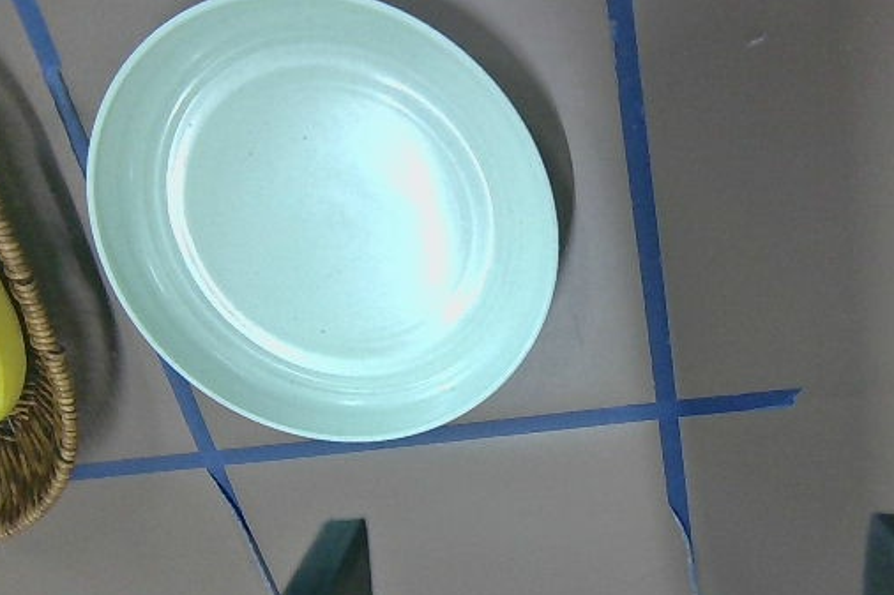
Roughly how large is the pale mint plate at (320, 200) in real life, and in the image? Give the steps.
True size ≈ 19.6 cm
Edges: (148, 38), (498, 388)
Apparent size = √((498 − 148)² + (388 − 38)²) = 495 px
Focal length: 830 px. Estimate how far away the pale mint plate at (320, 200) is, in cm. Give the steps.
Distance from the camera = focal length × true size ÷ apparent size = 830 × 19.6 ÷ 495 = 32.9 cm
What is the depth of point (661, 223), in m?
0.357
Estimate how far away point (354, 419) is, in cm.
38.9
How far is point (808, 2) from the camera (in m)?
0.314
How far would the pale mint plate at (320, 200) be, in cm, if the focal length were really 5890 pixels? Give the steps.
Distance from the camera = focal length × true size ÷ apparent size = 5890 × 19.6 ÷ 495 = 233.2 cm
